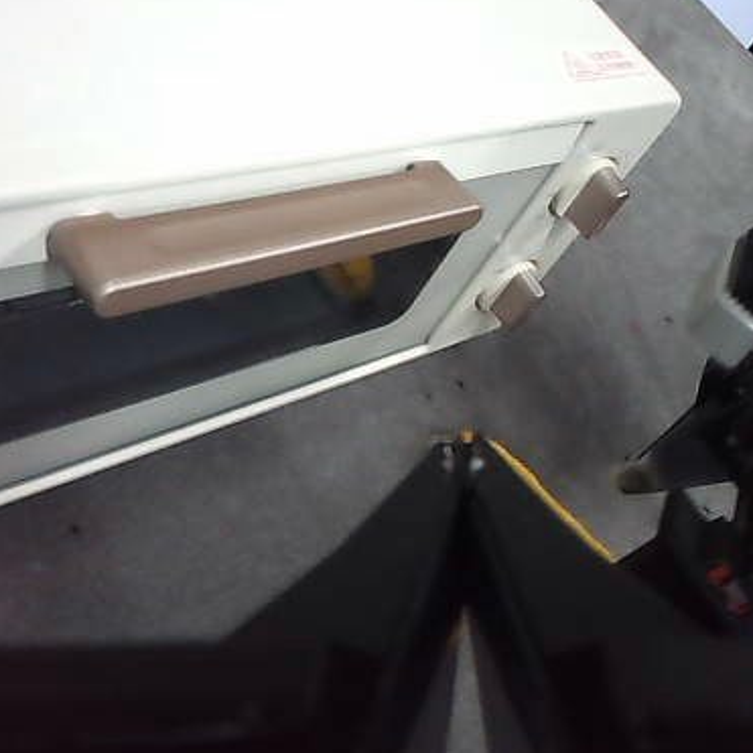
Prompt: Relative to where the hand is now, is the bar handle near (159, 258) left or right?
Response: left

Prompt: Relative to where the hand is now, is the cream-white boxy oven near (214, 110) left or right?
Response: left

Prompt: Robot, how far up or down in your own frame do you need to shift to line up with the cream-white boxy oven (inches)? Leave out the unit. Count down as positive.
Response: -0.9

Prompt: How far forward until the jaws are level with the cream-white boxy oven (inches)? Leave out the unit.
Response: 6.6

Prompt: how much further does the gripper need to advance to be level with the bar handle
Give it in inches. Leave out the unit.
Response: 4.8

